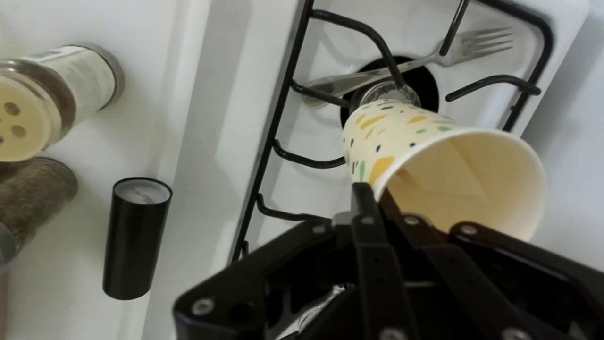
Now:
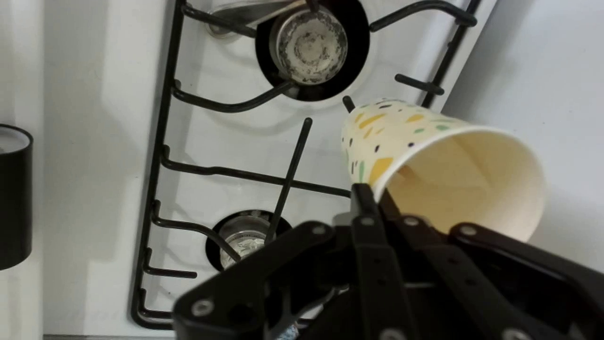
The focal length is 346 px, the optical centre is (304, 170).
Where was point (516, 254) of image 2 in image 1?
on the gripper
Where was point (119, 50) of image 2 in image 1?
[235, 117]
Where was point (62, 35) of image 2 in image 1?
[195, 106]
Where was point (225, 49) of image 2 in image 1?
[315, 113]
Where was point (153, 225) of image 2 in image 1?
hidden
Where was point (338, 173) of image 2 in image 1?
hidden
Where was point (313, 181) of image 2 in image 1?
hidden
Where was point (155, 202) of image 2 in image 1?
[245, 242]
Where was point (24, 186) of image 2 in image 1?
[162, 229]
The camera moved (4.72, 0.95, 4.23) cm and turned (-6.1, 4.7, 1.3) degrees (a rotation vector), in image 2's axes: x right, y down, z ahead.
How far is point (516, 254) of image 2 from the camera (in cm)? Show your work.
In image 1: it moves with the camera, so can't triangulate
Estimated depth ≈ 10.6 cm
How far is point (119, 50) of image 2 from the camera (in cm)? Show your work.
In image 1: (235, 117)
Lens distortion: small
Without the rotation = (235, 117) rotated by (6.1, -4.7, -1.3) degrees = (201, 79)
Disparity in x = 201 - 119 = 82 px
Pixels from centre = 201 - 304 = -103 px
Depth = (focal length × move right - pixels from centre × move ahead) / disparity = (346 × 4.72 - (-103) × 4.23) / 82 = (1633.12 - (-435.69)) / 82 = 2068.81 / 82 = 25.2 cm
